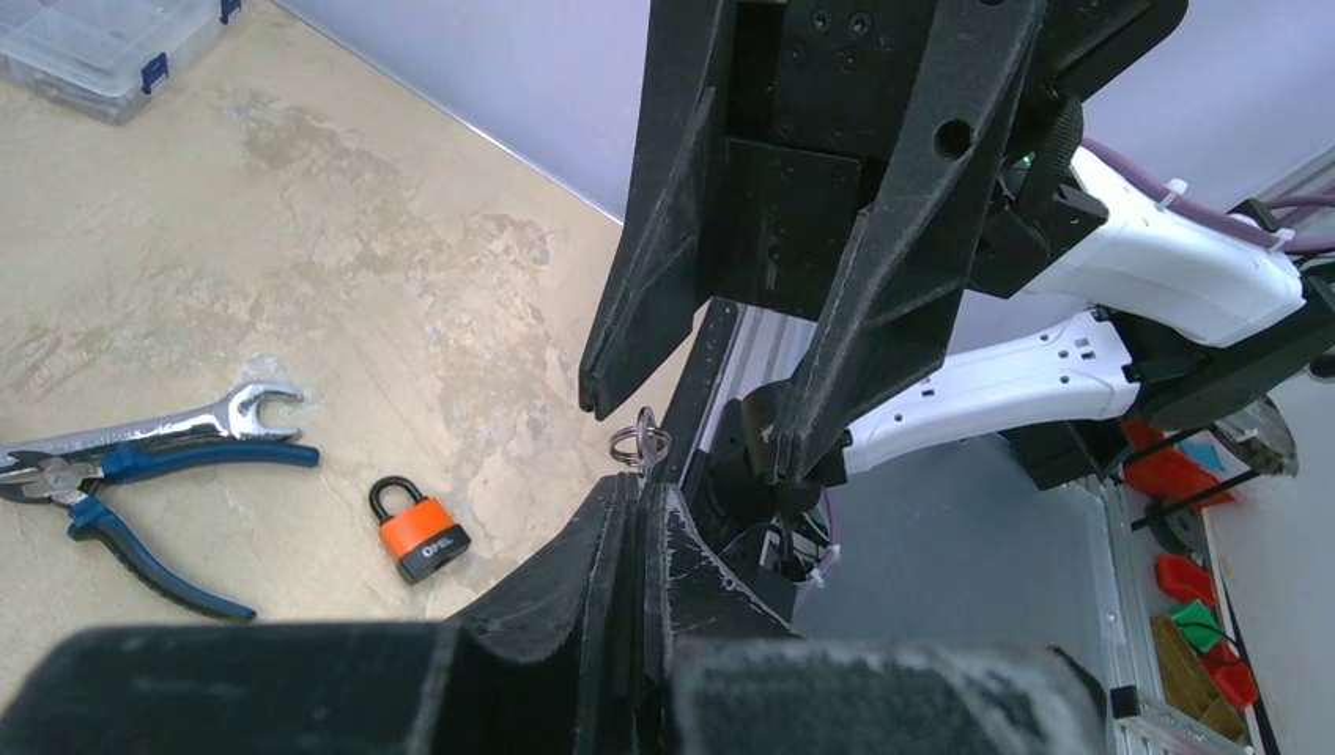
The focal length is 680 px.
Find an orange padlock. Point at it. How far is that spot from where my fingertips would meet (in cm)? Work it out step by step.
Where the fingertips would meet: pixel (641, 494), depth ≈ 14.8 cm
Orange padlock: pixel (424, 535), depth ≈ 43.8 cm
Forward = object depth - fingertip depth = 43.8 - 14.8 = 29.0 cm
Right of the fingertips ≈ -15.7 cm
Down from the fingertips ≈ 7.5 cm
Total distance = √(forward² + right² + down²) = √(29.0² + (-15.7)² + 7.5²) = 33.8 cm
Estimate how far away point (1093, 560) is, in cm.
80.9
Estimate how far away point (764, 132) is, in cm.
18.5
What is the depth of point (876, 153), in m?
0.176
